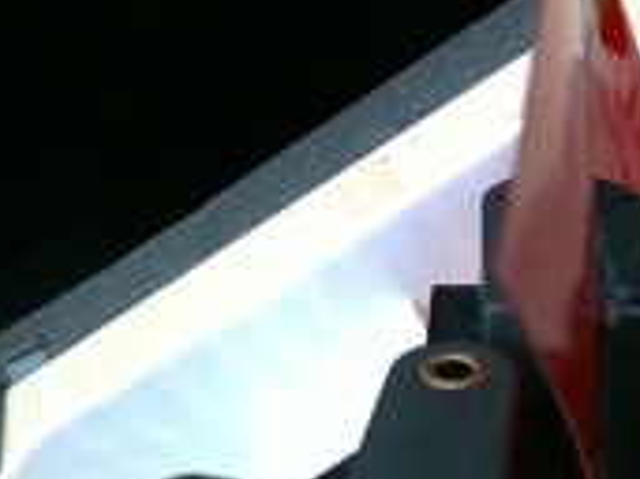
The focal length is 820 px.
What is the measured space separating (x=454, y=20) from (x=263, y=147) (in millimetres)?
348

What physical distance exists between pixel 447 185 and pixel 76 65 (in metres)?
0.90

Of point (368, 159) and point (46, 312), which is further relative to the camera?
point (46, 312)

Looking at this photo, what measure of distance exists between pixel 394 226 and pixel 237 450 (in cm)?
9.2

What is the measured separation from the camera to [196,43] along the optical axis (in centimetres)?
108.3

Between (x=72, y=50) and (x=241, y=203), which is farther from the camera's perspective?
(x=241, y=203)

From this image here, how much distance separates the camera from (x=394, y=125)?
1.25m

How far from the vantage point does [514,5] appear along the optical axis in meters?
1.27

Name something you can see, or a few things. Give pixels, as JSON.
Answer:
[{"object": "red packet", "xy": [585, 84]}]

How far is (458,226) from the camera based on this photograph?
0.24 m

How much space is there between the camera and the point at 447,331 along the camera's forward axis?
0.09 m

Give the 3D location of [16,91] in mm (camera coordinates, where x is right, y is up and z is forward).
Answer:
(-354, 179, 1042)

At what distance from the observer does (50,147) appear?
1114 mm

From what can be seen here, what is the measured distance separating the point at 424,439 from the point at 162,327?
322 mm

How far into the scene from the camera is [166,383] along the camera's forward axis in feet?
0.78

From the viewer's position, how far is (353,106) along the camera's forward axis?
1.26 m

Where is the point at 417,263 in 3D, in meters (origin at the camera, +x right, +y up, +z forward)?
(0.029, -0.007, 0.240)

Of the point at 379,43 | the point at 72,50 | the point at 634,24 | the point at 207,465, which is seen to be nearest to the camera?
the point at 207,465
